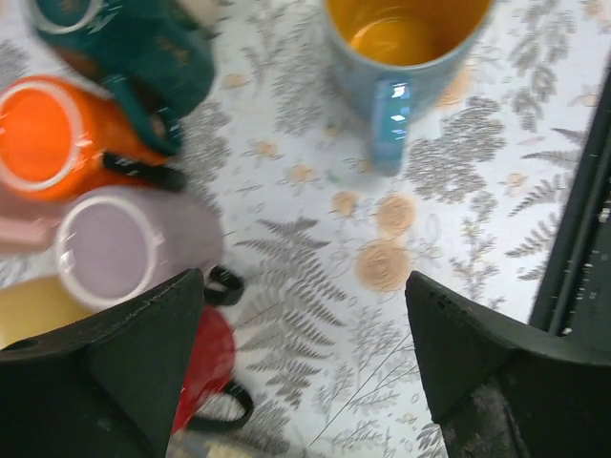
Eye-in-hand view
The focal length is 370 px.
**Question:** Turned a quarter turn clockwise, would the blue mug seen at (x=401, y=48) sit above the red mug seen at (x=206, y=366) in the picture?
**Answer:** no

**Question:** If the next step is grabbing the red mug seen at (x=206, y=366), which way, left or right in the camera image, should the gripper head?
**Answer:** left

**Question:** On a mirror-reversed display of this view, which side of the blue mug seen at (x=401, y=48) would the lilac mug seen at (x=105, y=250) show up on, right or left?
**Answer:** right

